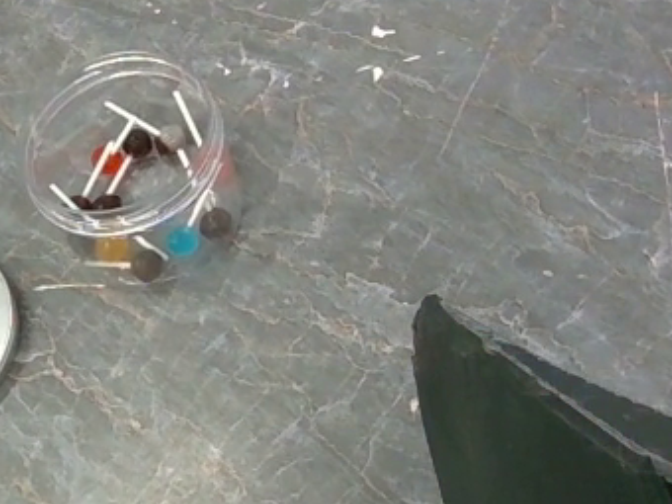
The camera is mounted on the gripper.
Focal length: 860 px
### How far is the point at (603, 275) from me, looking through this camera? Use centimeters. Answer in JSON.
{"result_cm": 34.9}

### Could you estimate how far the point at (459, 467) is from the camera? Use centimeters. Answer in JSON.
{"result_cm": 13.1}

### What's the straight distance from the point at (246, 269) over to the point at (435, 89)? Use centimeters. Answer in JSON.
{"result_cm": 12.0}

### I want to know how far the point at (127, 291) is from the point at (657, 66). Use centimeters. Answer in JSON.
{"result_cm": 24.7}

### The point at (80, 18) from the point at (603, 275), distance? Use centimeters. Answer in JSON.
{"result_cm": 28.8}

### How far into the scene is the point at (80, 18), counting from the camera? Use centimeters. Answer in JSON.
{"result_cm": 44.2}

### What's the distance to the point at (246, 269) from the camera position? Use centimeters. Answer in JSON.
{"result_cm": 36.3}

